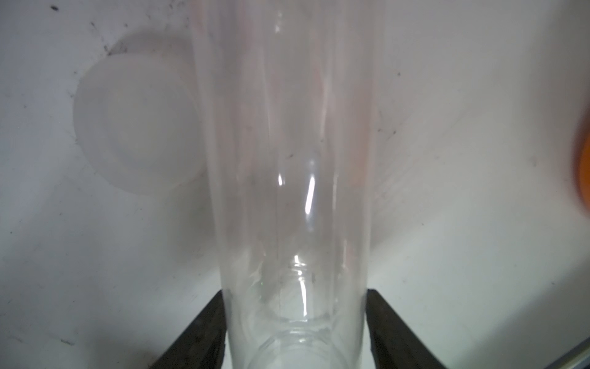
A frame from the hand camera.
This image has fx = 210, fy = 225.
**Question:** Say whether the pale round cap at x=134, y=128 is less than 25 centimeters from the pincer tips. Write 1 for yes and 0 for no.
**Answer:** 1

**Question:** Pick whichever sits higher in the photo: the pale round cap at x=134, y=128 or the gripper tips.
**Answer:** the pale round cap at x=134, y=128

